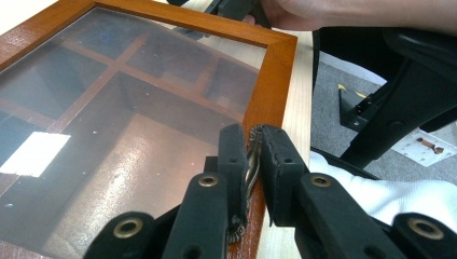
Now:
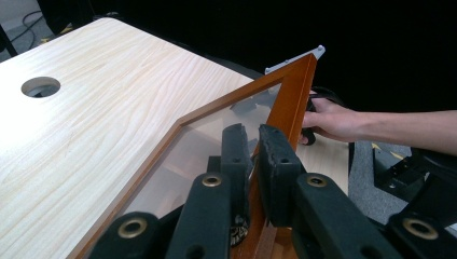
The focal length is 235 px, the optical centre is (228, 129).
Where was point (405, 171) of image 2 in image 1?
[369, 107]
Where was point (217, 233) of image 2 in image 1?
on the gripper
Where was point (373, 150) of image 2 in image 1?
[339, 91]
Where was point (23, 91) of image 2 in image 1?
out of view
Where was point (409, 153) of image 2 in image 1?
[372, 92]
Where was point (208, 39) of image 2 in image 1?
out of view
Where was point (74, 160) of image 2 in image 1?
out of view
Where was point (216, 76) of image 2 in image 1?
out of view
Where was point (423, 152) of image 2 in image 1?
[398, 31]
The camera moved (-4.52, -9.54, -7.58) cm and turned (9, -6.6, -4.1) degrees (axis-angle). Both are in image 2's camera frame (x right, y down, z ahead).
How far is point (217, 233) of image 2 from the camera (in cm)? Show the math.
In image 1: it moves with the camera, so can't triangulate
Depth: about 5.3 cm
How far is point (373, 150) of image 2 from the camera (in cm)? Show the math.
In image 1: (339, 91)
Lens distortion: small
With the camera's turn undone = (339, 91) rotated by (-9, 6.6, 4.1) degrees = (374, 136)
Disparity in y = 136 - 150 = -14 px
Pixels from centre = 136 - 129 = 7 px
Depth = (focal length * move down - pixels from centre * move ahead) / disparity = (235 * (-9.54) - 7 * (-7.58)) / (-14) = (-2241.9 - (-53.06)) / (-14) = -2188.84 / (-14) = 156.3 cm
